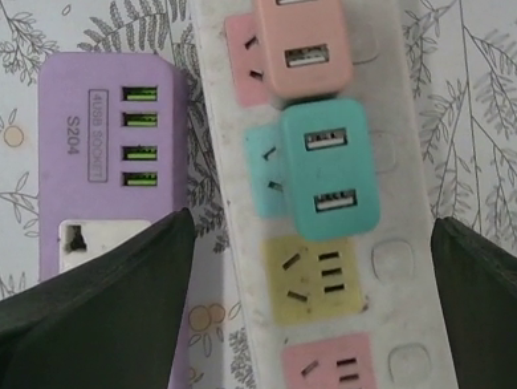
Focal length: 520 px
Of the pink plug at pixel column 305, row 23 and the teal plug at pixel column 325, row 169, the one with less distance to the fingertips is the teal plug.
